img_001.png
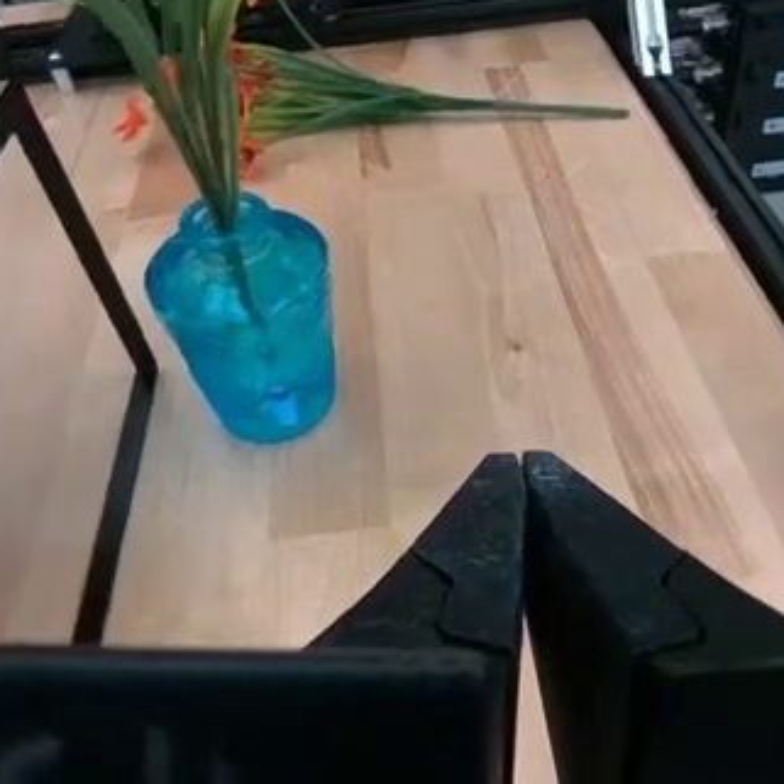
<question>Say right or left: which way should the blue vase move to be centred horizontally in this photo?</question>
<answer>right</answer>
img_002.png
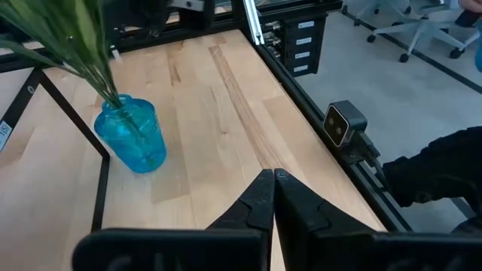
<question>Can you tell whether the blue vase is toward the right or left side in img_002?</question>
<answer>left</answer>
